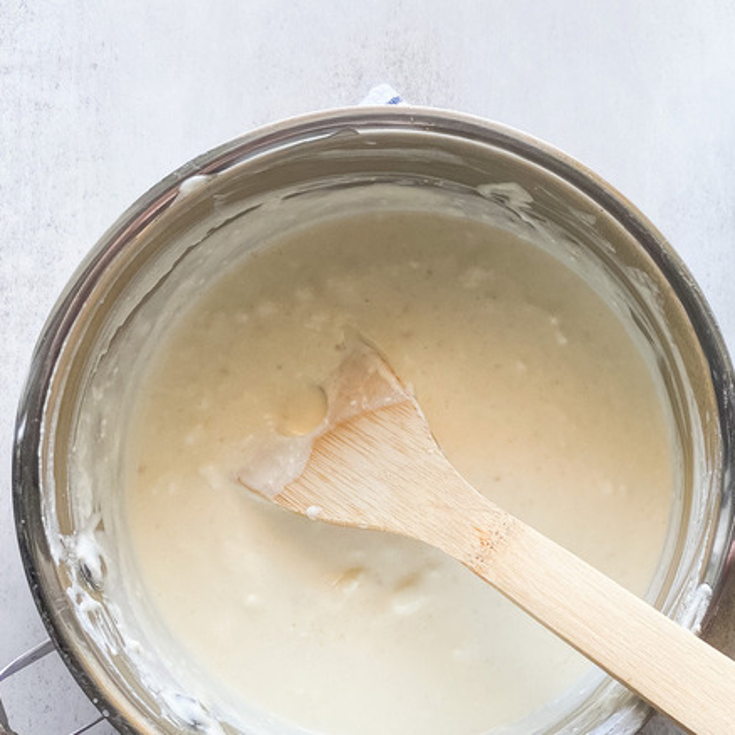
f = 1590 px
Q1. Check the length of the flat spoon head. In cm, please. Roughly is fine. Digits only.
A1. 7

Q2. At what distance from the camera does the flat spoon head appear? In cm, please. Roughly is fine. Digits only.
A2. 48

